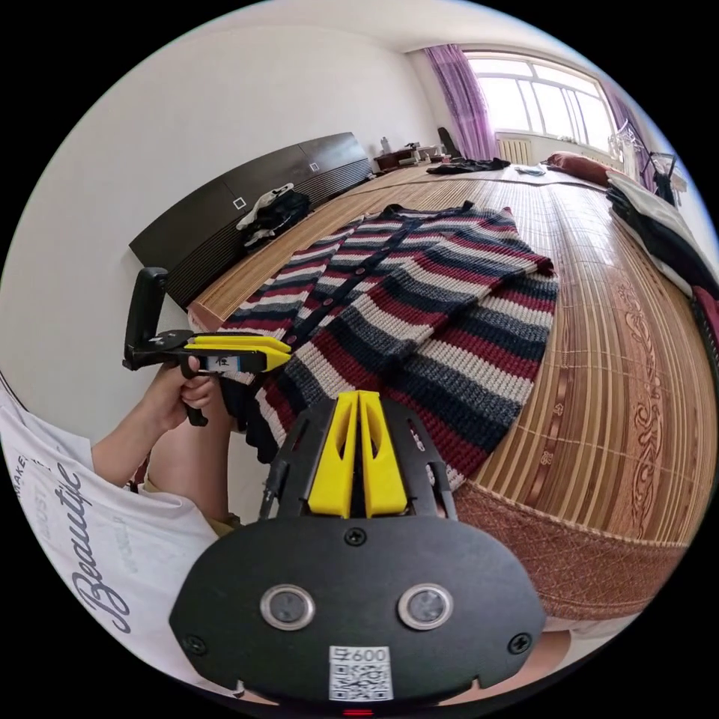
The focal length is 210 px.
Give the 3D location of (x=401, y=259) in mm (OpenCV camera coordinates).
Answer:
(94, -224, 394)

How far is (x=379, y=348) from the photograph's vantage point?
257 millimetres

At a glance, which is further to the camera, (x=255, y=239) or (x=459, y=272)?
(x=255, y=239)

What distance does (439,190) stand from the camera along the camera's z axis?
64.4cm

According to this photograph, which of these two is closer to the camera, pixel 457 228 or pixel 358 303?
pixel 358 303

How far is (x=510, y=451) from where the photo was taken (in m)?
0.152

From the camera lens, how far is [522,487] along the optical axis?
12.9cm

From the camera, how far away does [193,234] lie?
1072 millimetres

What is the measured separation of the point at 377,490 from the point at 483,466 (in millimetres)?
149

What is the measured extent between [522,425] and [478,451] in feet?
0.187

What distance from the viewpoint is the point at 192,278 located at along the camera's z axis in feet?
3.920

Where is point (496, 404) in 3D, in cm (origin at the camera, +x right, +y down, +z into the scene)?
(13.0, 3.3, 16.8)

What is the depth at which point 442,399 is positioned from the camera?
19.3cm

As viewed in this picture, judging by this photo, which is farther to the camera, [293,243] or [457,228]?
[293,243]

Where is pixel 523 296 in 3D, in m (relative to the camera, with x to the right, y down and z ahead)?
(0.231, -0.100, 0.225)

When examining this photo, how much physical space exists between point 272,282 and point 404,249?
36.8 cm

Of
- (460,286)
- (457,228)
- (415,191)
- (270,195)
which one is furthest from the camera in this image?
(270,195)

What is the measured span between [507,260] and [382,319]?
23.4cm

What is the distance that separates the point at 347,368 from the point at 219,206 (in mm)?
1806

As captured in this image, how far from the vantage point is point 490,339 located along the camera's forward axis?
0.210m

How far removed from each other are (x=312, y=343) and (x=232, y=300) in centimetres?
56.4

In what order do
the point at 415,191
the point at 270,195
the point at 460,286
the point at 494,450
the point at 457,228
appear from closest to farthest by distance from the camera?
the point at 494,450 < the point at 460,286 < the point at 457,228 < the point at 415,191 < the point at 270,195

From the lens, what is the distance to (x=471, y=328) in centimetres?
22.9
